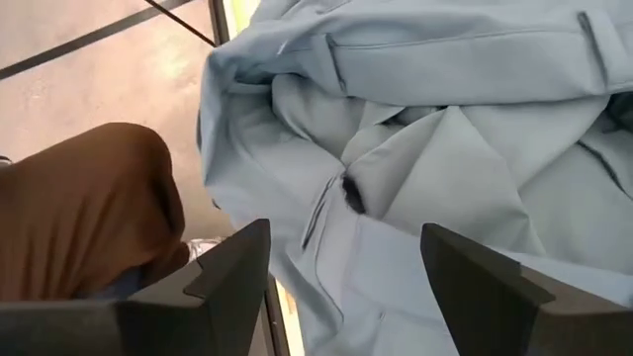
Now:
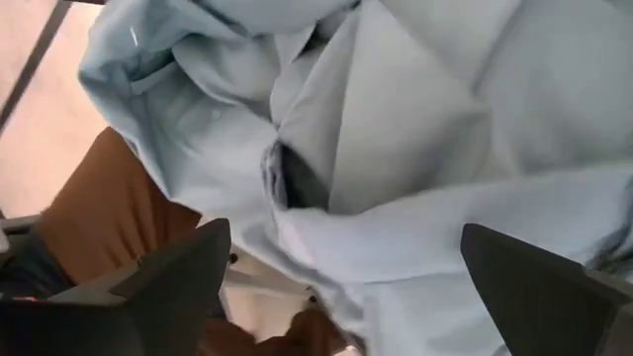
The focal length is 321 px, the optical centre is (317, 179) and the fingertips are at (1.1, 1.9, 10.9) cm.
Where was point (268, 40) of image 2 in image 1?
[357, 102]
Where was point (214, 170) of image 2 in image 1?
[259, 178]
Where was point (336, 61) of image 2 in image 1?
[415, 137]
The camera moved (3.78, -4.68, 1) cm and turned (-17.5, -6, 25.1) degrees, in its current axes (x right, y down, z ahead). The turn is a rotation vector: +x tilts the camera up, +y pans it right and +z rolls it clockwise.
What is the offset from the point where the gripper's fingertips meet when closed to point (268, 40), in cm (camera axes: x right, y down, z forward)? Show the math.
In image 1: (357, 102)
Lens distortion: small
Without the rotation = (357, 102) rotated by (17.5, 6, -25.1) degrees = (333, -33)
Disparity in y = -33 - 40 = -73 px
Pixels from centre = -33 - 179 = -212 px
Depth = (focal length * move down - pixels from centre * move ahead) / disparity = (321 * (-4.68) - (-212) * 1) / (-73) = (-1502.28 - (-212)) / (-73) = -1290.28 / (-73) = 17.7 cm
Right of the camera = (x - centre x) * depth / focal length = (268 - 317) * 17.7 / 321 = -2.7 cm
Down from the camera = (y - centre y) * depth / focal length = (40 - 179) * 17.7 / 321 = -7.7 cm
From the fingertips = (right, down, depth) - fingertips = (-2.7, -7.7, 17.7) - (1.1, 1.9, 10.9) = (-3.8, -9.6, 6.8) cm
Between the fingers? no
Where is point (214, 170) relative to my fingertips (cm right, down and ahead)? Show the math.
In image 1: (259, 178)
Lens distortion: small
Without the rotation = (259, 178) rotated by (17.5, 6, -25.1) degrees = (274, 99)
Disparity in y = 99 - 170 = -71 px
Pixels from centre = 99 - 179 = -80 px
Depth = (focal length * move down - pixels from centre * move ahead) / disparity = (321 * (-4.68) - (-80) * 1) / (-71) = (-1502.28 - (-80)) / (-71) = -1422.28 / (-71) = 20.0 cm
Right of the camera = (x - centre x) * depth / focal length = (214 - 317) * 20.0 / 321 = -6.4 cm
Down from the camera = (y - centre y) * depth / focal length = (170 - 179) * 20.0 / 321 = -0.6 cm
From the fingertips = (right, down, depth) - fingertips = (-6.4, -0.6, 20.0) - (1.1, 1.9, 10.9) = (-7.5, -2.5, 9.1) cm
Between the fingers? no
